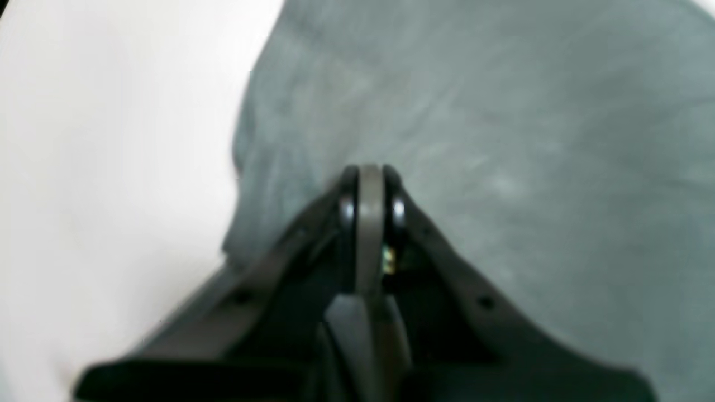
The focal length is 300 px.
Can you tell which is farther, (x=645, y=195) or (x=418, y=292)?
(x=645, y=195)

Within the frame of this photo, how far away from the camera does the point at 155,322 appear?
0.134 m

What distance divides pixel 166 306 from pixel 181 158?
2.62 inches

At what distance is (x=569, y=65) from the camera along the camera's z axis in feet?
0.410

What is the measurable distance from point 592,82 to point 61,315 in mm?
258

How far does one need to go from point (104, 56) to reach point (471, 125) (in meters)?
0.178

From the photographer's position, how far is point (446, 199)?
13.0 cm

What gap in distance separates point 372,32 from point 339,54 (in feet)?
0.058

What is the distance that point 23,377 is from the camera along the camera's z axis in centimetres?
13.9

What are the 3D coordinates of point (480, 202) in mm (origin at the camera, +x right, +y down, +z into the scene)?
(49, -1, 128)

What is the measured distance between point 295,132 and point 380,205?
62 millimetres

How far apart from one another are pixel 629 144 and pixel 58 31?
0.272 meters

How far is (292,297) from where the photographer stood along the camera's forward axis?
0.070 metres

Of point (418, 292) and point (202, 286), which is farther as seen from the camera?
point (202, 286)

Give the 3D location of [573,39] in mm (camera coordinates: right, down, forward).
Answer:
(88, -69, 125)

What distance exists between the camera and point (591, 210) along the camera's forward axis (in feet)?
0.394

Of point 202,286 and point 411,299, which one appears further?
point 202,286

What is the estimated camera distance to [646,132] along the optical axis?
118 millimetres

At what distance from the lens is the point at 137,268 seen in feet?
0.449

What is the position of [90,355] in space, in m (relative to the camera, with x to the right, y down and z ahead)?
(-0.125, 0.069, 0.136)

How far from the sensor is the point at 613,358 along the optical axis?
0.114 m
